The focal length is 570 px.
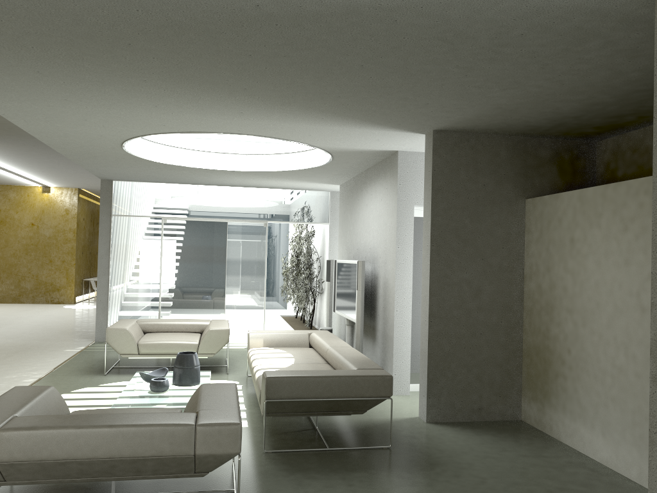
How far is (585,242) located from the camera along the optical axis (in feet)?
14.9

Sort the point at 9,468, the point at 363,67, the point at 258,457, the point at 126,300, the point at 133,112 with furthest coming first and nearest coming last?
the point at 126,300
the point at 133,112
the point at 258,457
the point at 363,67
the point at 9,468

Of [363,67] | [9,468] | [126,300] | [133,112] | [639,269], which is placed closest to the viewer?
[9,468]

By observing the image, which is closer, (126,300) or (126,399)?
(126,399)

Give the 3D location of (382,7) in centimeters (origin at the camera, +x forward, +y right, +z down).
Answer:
(275, 26, -116)

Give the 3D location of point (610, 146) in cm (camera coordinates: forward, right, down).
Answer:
(540, 268, -95)

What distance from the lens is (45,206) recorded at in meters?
16.0

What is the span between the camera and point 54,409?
143 inches

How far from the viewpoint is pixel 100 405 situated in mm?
5518

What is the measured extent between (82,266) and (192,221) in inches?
348

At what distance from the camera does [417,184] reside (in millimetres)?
6343

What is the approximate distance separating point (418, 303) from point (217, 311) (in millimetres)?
4413

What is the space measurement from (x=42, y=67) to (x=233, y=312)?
6469 millimetres

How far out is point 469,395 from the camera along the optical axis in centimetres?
531

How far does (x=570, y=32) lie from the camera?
298 centimetres

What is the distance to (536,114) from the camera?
15.2 feet

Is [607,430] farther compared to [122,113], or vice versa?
[122,113]

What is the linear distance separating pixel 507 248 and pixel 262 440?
283 centimetres

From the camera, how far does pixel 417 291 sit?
21.3 feet

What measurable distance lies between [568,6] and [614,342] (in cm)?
254

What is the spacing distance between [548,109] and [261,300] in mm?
6486

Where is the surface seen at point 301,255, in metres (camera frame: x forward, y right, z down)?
(11.81, -0.57, 0.18)

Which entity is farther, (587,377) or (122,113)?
(122,113)
